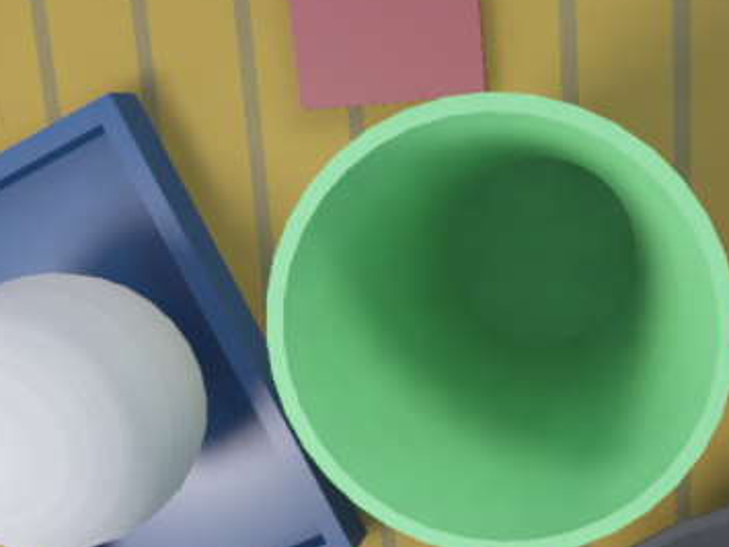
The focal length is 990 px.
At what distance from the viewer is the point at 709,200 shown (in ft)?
0.86

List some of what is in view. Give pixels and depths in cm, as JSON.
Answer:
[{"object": "tray", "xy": [111, 233], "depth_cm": 30.3}, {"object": "tile", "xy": [385, 1], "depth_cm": 27.0}, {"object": "ball", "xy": [54, 412], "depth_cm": 23.9}, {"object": "cup", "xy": [502, 323], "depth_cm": 27.7}]

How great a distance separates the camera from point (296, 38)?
27.8 centimetres

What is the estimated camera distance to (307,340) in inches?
7.36

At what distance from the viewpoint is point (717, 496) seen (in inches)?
10.77

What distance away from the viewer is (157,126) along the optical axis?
0.30 m

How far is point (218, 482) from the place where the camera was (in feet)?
1.01

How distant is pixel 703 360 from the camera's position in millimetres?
170

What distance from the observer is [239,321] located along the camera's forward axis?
0.29 metres
